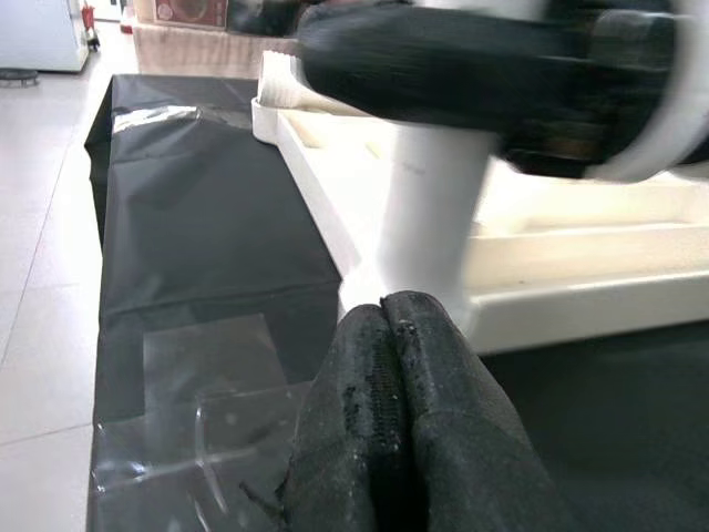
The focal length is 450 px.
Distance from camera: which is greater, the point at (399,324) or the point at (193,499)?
point at (193,499)
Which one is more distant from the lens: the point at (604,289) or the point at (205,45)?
point at (205,45)
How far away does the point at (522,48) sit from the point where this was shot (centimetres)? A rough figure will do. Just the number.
9
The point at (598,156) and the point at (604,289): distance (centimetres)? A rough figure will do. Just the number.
10
